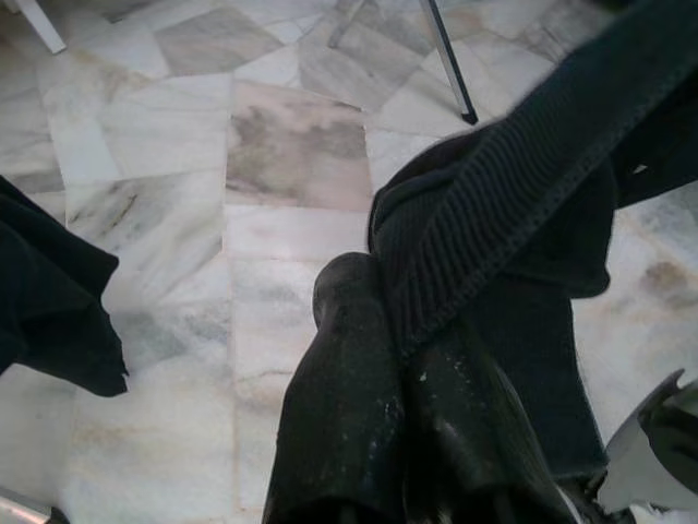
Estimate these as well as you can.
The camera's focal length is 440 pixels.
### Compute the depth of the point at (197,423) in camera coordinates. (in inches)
28.6 inches

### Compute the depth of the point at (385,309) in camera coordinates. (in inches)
2.8 inches

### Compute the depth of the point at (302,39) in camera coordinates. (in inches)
45.1 inches

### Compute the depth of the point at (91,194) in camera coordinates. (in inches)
37.0 inches

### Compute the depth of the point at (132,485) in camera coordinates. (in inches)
27.0 inches

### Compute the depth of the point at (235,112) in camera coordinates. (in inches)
40.7 inches

